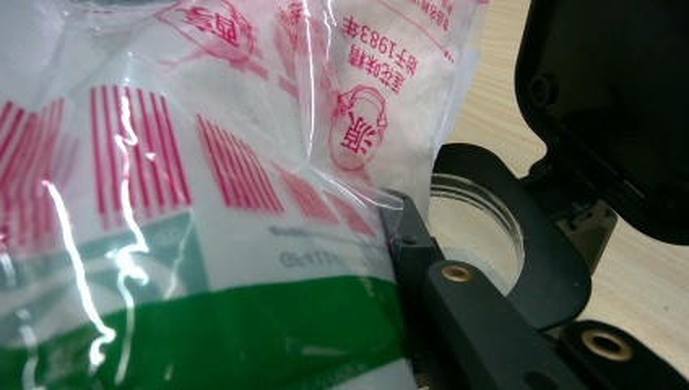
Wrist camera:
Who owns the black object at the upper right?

The photo doesn't show who owns it, so I can't tell.

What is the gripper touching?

It seems to be touching a plastic bag.

Depth of the spot @ column 538, row 268 from the viewer (centimeters)?

The depth is 9.4 centimetres.

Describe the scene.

A shiny plastic bag with red Chinese printing, red stripes and a green band fills much of the view, with its printing upside down. To its right are black parts, including a ring around a clear round piece and a dark object with rounded corners. They are above a light wood-grain surface.

